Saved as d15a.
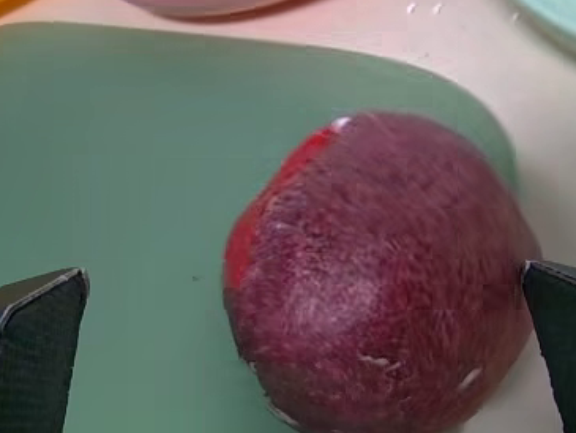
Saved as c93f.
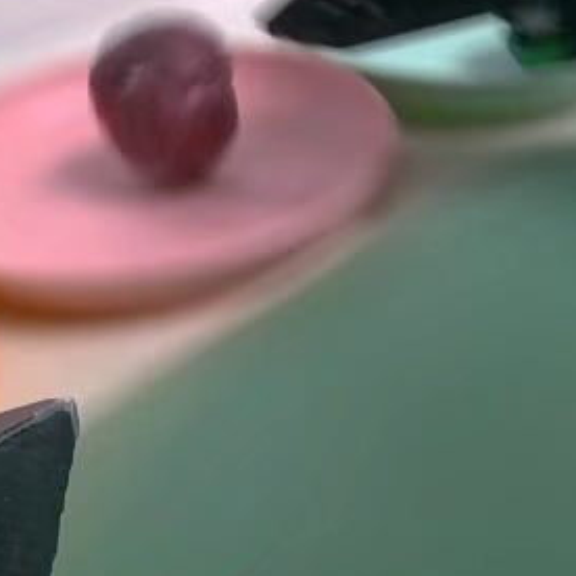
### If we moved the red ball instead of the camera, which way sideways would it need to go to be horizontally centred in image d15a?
Left.

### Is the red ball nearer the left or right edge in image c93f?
Left.

